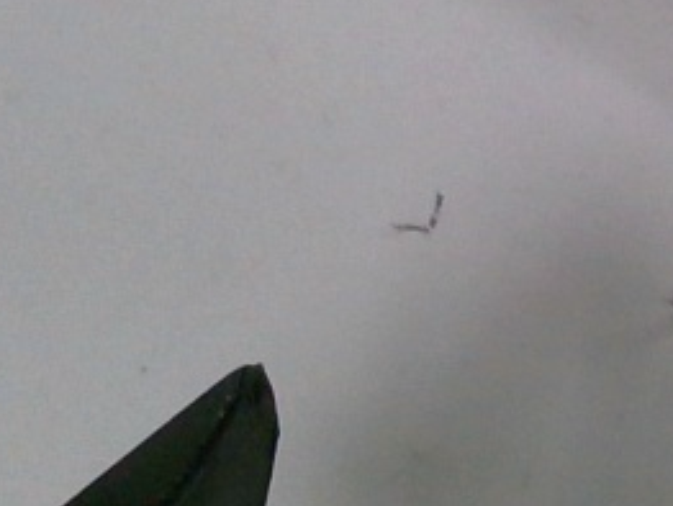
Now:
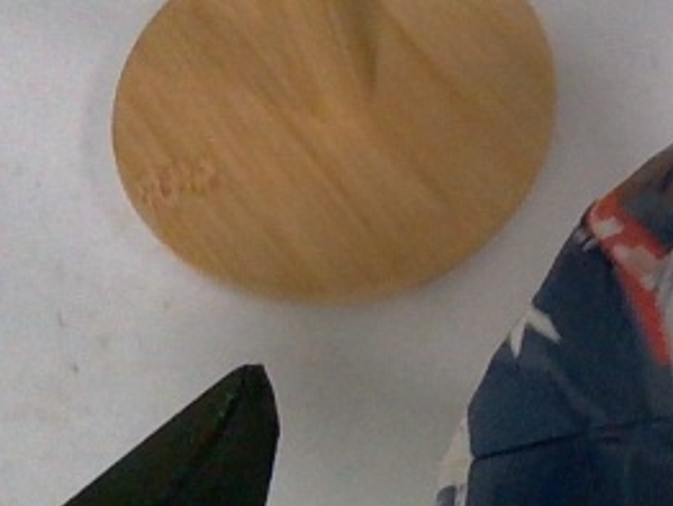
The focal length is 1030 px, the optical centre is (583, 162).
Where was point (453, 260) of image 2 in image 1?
out of view
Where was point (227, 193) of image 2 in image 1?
out of view
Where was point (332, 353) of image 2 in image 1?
out of view
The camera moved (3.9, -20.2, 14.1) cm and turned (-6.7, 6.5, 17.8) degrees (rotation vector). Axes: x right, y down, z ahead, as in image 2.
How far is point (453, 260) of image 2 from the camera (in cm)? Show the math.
Match in image 1: out of view, so can't triangulate
Depth ≈ 27.1 cm
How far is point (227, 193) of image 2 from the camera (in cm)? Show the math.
Match in image 1: out of view, so can't triangulate
Depth ≈ 27.5 cm
